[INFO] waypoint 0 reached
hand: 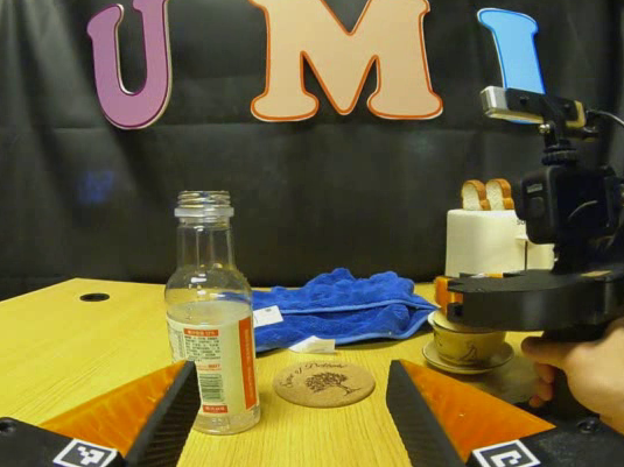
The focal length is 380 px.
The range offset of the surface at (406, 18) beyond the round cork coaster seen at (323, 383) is 25.5 centimeters.
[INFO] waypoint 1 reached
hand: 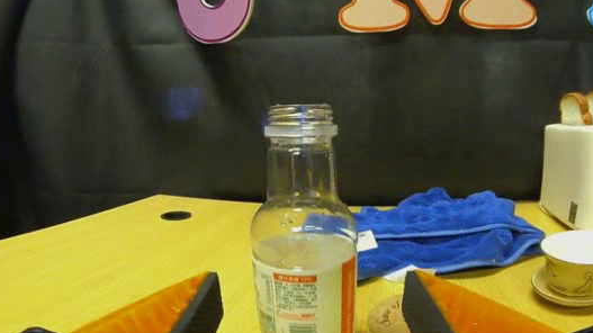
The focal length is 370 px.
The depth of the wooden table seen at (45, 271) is 33.9 centimeters.
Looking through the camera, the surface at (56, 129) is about 67.2 centimeters away.
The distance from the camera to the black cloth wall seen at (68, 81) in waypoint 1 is 65.7 centimeters.
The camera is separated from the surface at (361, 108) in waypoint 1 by 58.5 centimeters.
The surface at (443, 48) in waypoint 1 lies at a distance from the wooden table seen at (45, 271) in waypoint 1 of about 67.5 centimeters.
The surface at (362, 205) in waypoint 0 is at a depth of 64.9 centimeters.
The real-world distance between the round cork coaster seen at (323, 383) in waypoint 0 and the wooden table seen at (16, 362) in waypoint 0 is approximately 33.5 centimeters.
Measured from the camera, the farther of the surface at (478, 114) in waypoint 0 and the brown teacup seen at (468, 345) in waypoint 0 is the surface at (478, 114) in waypoint 0.
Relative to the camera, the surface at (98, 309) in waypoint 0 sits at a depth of 52.8 centimeters.
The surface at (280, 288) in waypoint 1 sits 17.6 centimeters from the camera.
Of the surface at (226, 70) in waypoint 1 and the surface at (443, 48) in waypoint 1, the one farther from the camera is the surface at (226, 70) in waypoint 1.
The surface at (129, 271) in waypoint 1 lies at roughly 38.2 centimeters from the camera.
